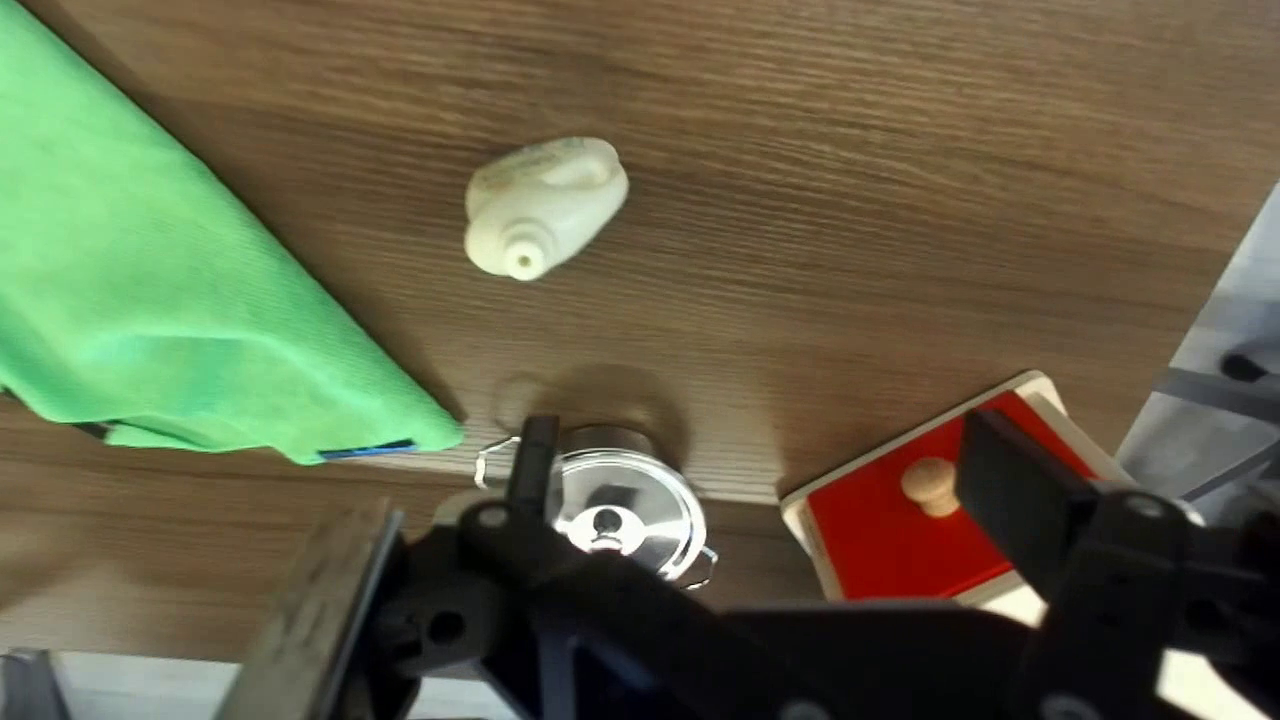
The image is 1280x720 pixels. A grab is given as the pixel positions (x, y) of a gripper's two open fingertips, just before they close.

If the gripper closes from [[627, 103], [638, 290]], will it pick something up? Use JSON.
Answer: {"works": false, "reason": "misses"}

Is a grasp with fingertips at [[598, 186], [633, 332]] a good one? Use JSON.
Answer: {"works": false, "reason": "slips"}

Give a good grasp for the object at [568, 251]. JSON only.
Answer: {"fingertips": [[474, 304], [573, 119]]}

